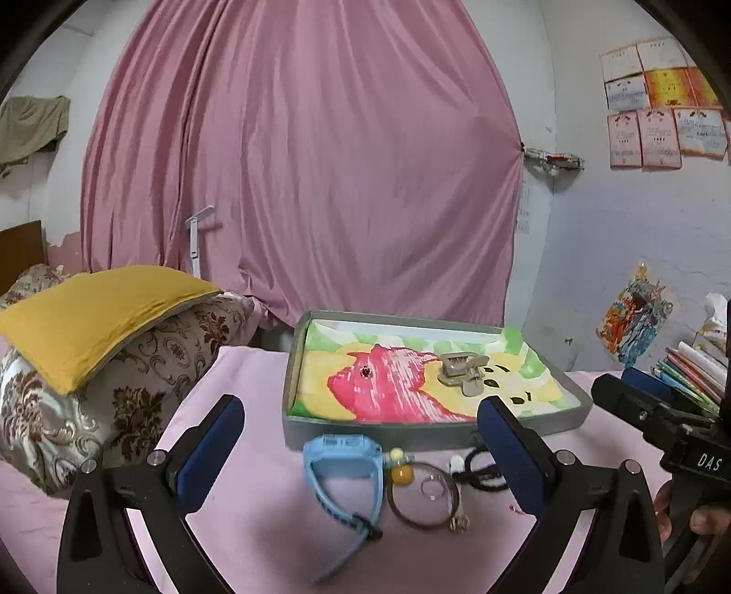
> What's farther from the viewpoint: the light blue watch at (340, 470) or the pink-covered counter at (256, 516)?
The light blue watch
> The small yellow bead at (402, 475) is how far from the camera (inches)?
Roughly 7.1 inches
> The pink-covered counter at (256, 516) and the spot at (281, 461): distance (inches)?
Roughly 2.2 inches
